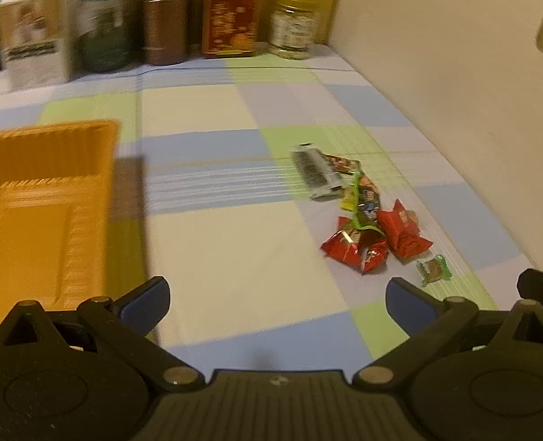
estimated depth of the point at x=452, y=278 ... 34 cm
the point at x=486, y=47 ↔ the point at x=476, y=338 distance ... 48 cm
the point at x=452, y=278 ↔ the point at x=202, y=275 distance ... 27 cm
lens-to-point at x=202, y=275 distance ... 31 cm
